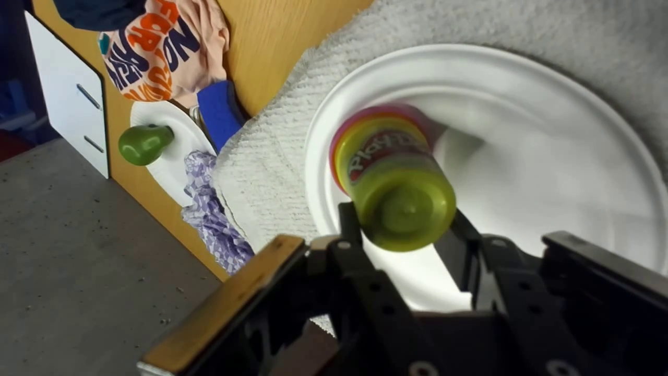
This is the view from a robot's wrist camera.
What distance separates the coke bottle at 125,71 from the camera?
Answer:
coke bottle not found
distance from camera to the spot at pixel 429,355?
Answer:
7 cm
